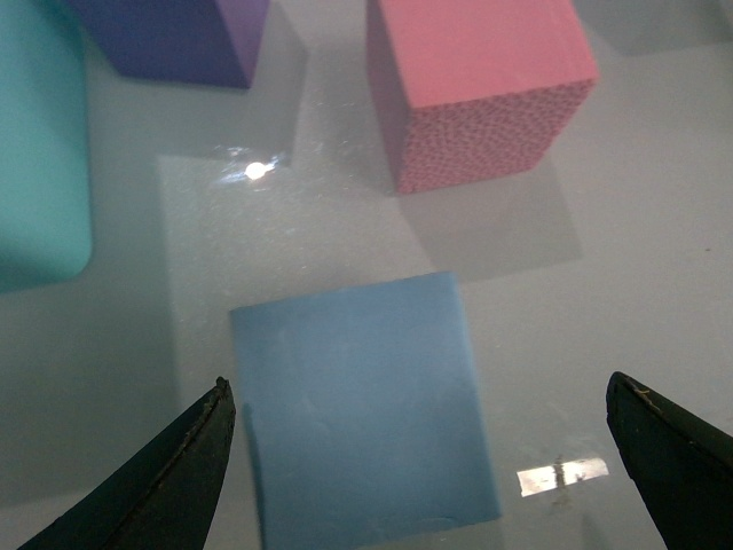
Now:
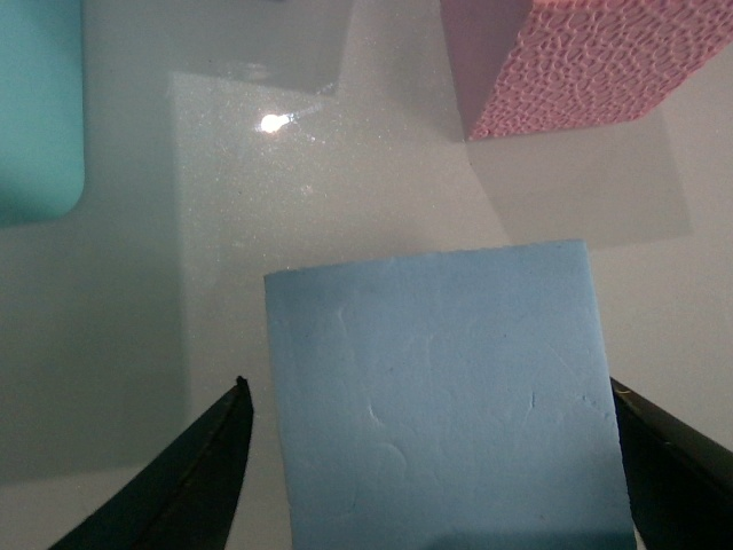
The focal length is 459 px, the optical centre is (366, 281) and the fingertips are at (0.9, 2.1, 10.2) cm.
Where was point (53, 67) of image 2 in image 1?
[66, 163]
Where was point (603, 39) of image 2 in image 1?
[473, 123]
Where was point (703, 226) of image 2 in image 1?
[591, 250]
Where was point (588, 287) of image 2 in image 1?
[456, 304]
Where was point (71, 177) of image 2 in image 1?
[81, 246]
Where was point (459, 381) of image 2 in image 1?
[368, 376]
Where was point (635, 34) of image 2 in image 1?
[495, 119]
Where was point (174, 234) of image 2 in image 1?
[164, 284]
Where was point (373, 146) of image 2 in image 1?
[322, 204]
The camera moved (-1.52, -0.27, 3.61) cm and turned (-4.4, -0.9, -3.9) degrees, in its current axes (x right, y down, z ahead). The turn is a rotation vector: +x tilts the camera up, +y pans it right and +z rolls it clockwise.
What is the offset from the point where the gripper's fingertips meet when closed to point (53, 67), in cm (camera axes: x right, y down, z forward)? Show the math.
Same point in image 1: (66, 163)
Lens distortion: small
Corrected for the turn = (66, 163) rotated by (4.4, 0.9, 3.9) degrees = (79, 106)
Disparity in y = 106 − 67 = 39 px
Pixels from centre = 106 − 281 = -175 px
Depth = (focal length × move down − pixels from centre × move ahead) ÷ disparity = (459 × (-0.27) − (-175) × 3.61) ÷ 39 = (-123.93 − (-631.75)) ÷ 39 = 507.82 ÷ 39 = 13.0 cm
Right of the camera = (x − centre x) × depth ÷ focal length = (53 − 366) × 13.0 ÷ 459 = -8.9 cm
Down from the camera = (y − centre y) × depth ÷ focal length = (67 − 281) × 13.0 ÷ 459 = -6.1 cm
Offset = (right, down, depth) − fingertips = (-8.9, -6.1, 13.0) − (0.9, 2.1, 10.2) = (-9.8, -8.2, 2.8) cm
If I closed now, would that point be between the fingertips? no
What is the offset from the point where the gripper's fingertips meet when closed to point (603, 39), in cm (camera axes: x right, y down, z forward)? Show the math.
Same point in image 1: (473, 123)
Lens distortion: small
Corrected for the turn = (473, 123) rotated by (4.4, 0.9, 3.9) degrees = (496, 90)
Disparity in x = 496 − 603 = -107 px
Pixels from centre = 496 − 366 = 130 px
Depth = (focal length × move right − pixels from centre × move ahead) ÷ disparity = (459 × (-1.52) − 130 × 3.61) ÷ (-107) = (-697.68 − 469.3) ÷ (-107) = -1166.98 ÷ (-107) = 10.9 cm
Right of the camera = (x − centre x) × depth ÷ focal length = (603 − 366) × 10.9 ÷ 459 = 5.6 cm
Down from the camera = (y − centre y) × depth ÷ focal length = (39 − 281) × 10.9 ÷ 459 = -5.7 cm
Offset = (right, down, depth) − fingertips = (5.6, -5.7, 10.9) − (0.9, 2.1, 10.2) = (4.7, -7.8, 0.7) cm
If I closed now, would that point be between the fingertips? no
